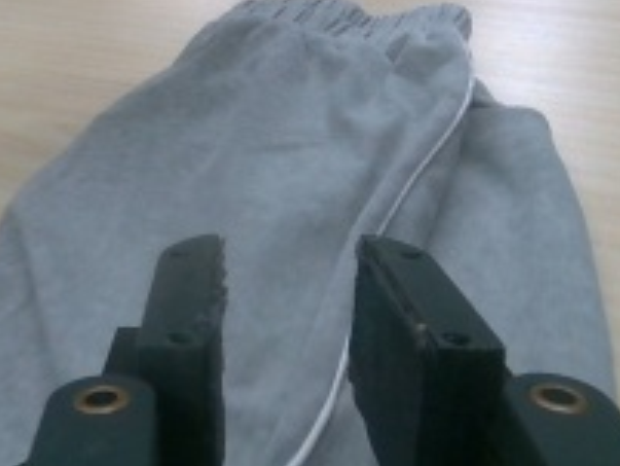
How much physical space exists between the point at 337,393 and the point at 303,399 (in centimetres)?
1.2

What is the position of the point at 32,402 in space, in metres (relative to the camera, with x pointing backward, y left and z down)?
(-0.235, 0.102, 0.062)

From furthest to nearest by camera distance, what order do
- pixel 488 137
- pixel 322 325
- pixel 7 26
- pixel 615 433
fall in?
pixel 7 26 > pixel 488 137 > pixel 322 325 > pixel 615 433

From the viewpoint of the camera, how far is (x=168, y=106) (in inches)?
14.21

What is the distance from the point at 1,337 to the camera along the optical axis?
10.11 inches

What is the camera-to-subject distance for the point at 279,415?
0.23 meters

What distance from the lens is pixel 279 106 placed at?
35.6cm

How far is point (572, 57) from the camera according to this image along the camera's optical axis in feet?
1.30

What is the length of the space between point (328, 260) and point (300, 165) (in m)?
0.06

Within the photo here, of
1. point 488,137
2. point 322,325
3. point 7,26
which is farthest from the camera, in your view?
point 7,26

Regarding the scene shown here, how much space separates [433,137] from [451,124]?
1.3 cm

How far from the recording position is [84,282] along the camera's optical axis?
27.5 centimetres

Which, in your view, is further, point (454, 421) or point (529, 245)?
point (529, 245)

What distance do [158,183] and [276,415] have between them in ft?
0.46

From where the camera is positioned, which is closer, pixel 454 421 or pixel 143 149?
pixel 454 421

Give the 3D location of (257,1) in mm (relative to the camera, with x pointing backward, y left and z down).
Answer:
(-444, 36, -153)

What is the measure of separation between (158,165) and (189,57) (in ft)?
0.31

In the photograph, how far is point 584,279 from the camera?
267 mm

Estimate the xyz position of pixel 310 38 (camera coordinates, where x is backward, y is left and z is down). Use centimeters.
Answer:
(-39.3, 0.1, -11.3)

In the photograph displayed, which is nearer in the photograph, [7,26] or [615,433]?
[615,433]

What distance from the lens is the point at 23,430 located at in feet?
0.74

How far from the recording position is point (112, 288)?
0.887ft

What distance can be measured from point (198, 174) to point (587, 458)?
0.898 ft
